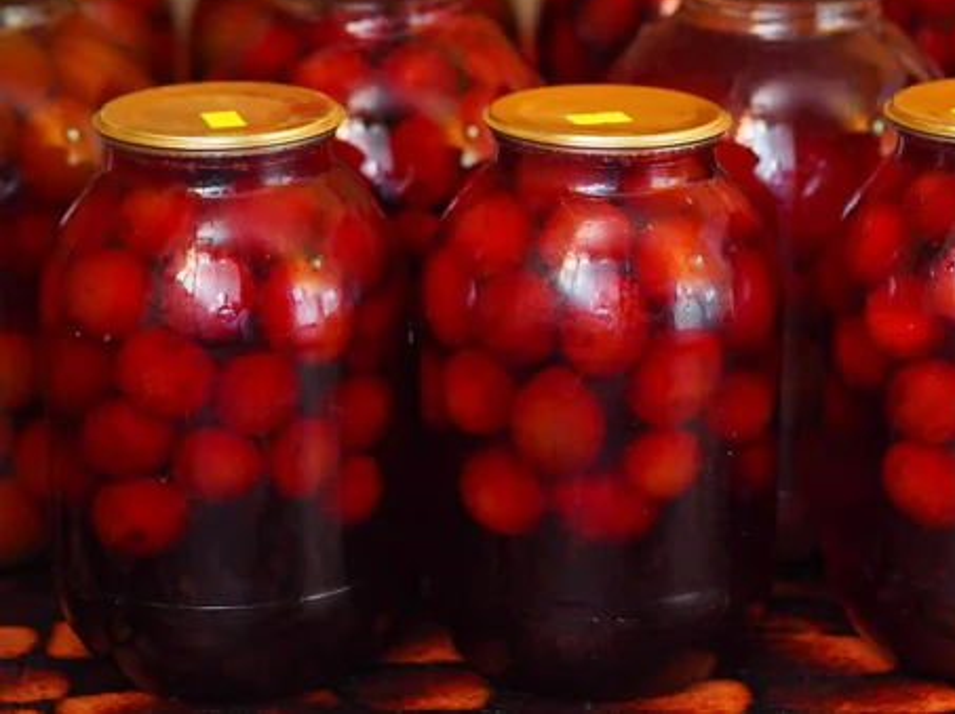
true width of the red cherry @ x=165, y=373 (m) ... 0.03
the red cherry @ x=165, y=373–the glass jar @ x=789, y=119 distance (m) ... 0.26
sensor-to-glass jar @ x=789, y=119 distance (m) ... 1.31
